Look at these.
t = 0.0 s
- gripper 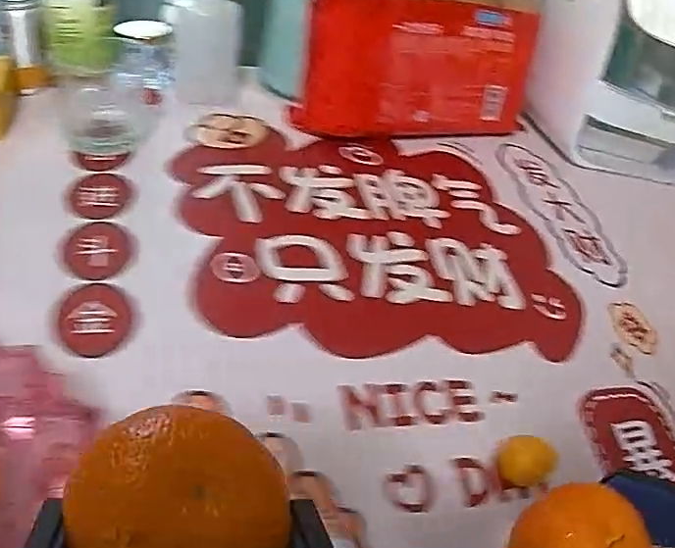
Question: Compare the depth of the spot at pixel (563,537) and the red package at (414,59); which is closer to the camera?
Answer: spot at pixel (563,537)

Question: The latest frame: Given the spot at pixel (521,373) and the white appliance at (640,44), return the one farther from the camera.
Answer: white appliance at (640,44)

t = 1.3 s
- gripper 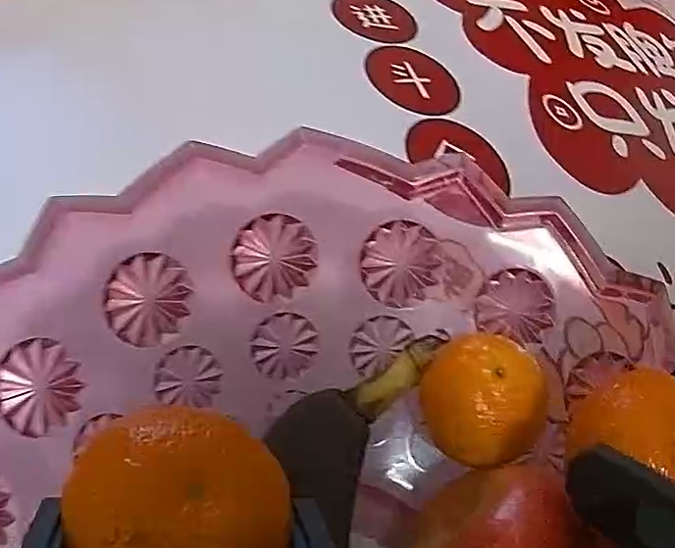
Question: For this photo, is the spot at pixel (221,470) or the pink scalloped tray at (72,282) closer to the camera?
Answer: spot at pixel (221,470)

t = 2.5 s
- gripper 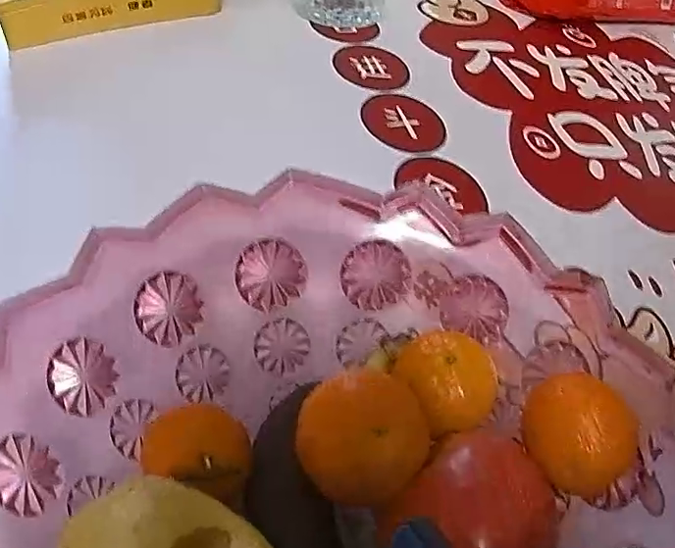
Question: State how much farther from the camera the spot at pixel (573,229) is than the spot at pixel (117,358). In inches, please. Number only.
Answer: 5.3

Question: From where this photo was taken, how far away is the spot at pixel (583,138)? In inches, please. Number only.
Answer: 16.2

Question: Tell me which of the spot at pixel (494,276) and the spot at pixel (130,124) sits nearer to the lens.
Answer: spot at pixel (494,276)

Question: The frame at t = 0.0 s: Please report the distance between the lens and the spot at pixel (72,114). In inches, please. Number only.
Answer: 18.7

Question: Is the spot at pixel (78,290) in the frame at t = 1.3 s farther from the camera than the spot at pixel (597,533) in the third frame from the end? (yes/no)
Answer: yes

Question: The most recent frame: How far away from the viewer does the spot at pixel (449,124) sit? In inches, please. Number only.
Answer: 15.6

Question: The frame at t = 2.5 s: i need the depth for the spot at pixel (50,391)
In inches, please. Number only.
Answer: 7.7

